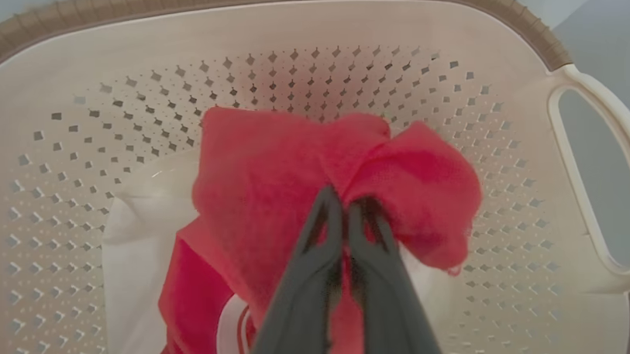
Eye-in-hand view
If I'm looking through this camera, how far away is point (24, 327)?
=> Approximately 0.166 m.
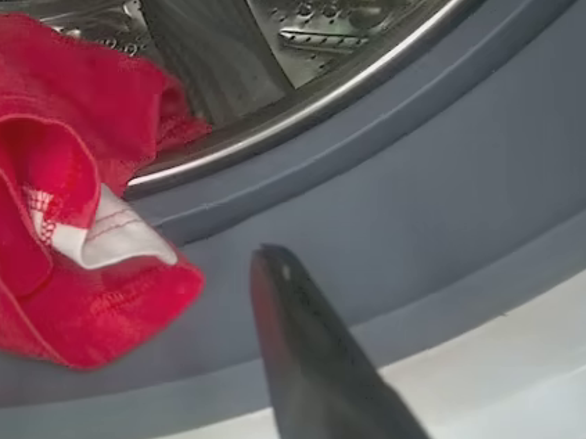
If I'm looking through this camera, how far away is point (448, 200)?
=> Approximately 0.202 m.
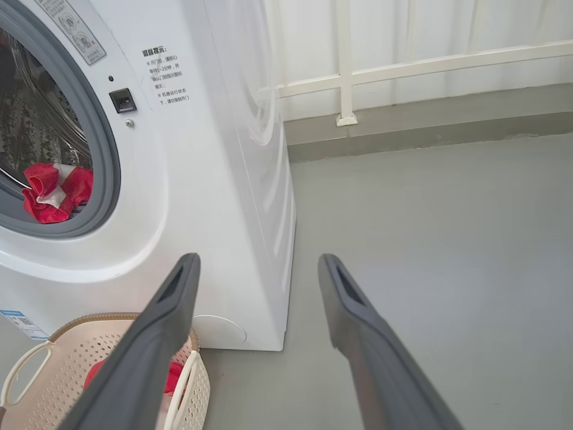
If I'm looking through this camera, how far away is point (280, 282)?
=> Approximately 0.524 m.
